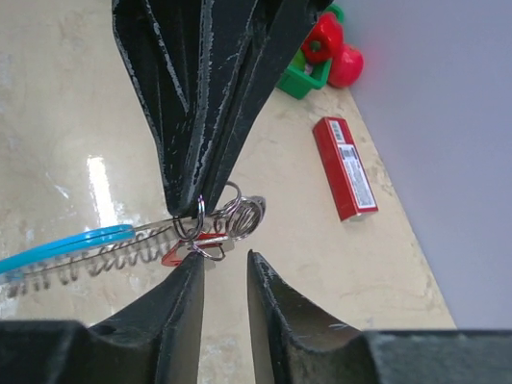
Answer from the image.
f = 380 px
The width across the long red box works out to 0.064 meters.
